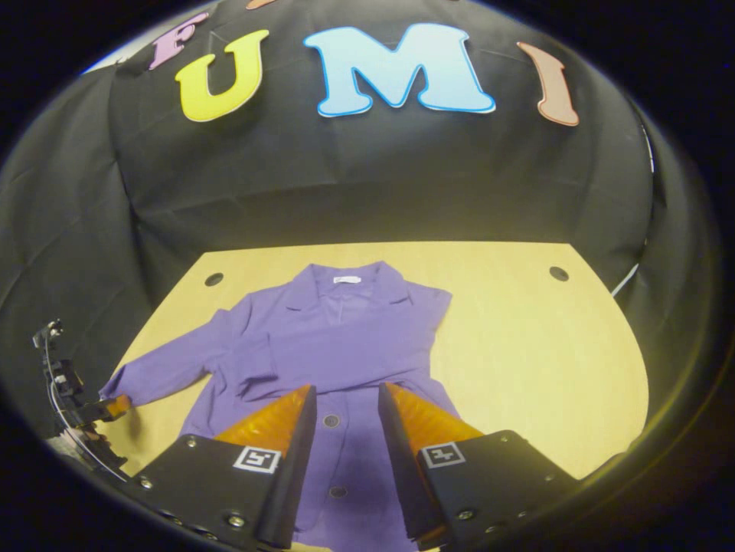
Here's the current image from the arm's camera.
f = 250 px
Question: Please compare the wooden counter at pixel column 526, row 337 and pixel column 473, row 181 and say which is nearer to the camera. Reply in plain English.
Answer: The wooden counter at pixel column 526, row 337.

Question: Estimate the real-world distance between the wooden counter at pixel column 526, row 337 and the purple garment at pixel column 342, row 345. Use cm. Reply in plain English.
Answer: Straight line: 30.3 cm.

Question: Which is closest to the camera between the purple garment at pixel column 342, row 345 and pixel column 452, row 158? Reply in plain English.
Answer: The purple garment at pixel column 342, row 345, by the look of it.

Question: How far from the camera would you say pixel column 153, row 400 is in cm? Reply in plain English.
Answer: Estimated at 24.8 cm.

Question: Along the viewing direction, how far away is pixel column 349, row 126 in cm? Reply in plain English.
Answer: The depth is 42.2 cm.

Question: What is the distance between the camera and pixel column 308, row 316 in cm? Reply in plain English.
Answer: Maybe 40.9 cm.

